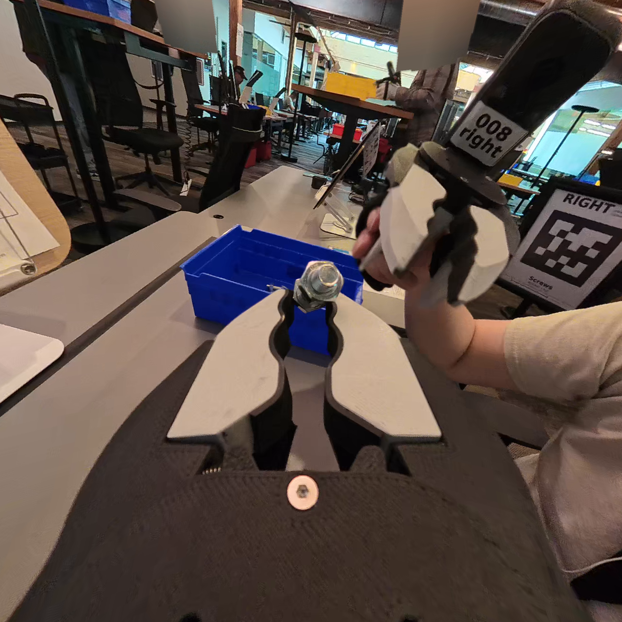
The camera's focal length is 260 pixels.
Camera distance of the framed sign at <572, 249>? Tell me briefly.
Looks like 0.666 m.
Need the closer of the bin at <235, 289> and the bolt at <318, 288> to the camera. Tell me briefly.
Pretty sure it's the bolt.
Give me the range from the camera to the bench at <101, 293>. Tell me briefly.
It's about 0.457 m away.
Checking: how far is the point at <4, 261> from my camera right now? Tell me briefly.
That's 0.255 m.
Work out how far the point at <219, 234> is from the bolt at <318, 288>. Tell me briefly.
0.705 m or so.
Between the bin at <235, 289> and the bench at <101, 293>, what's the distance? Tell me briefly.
Straight line: 0.263 m.
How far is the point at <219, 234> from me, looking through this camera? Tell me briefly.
The point at <219, 234> sits about 0.732 m away.
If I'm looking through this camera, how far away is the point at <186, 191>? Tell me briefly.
About 2.469 m.
